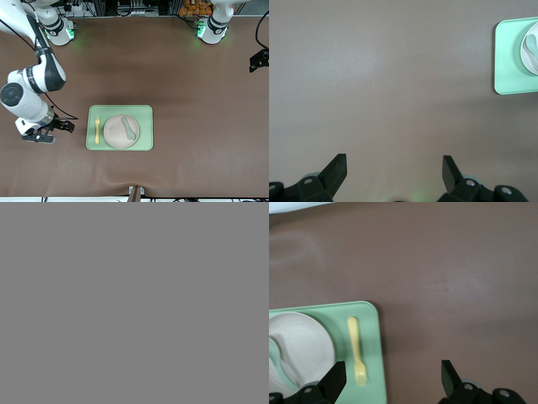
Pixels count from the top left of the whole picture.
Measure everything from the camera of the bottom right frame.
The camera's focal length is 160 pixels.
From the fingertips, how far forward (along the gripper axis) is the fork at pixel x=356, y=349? 204 millimeters
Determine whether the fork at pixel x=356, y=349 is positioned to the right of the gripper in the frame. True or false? False
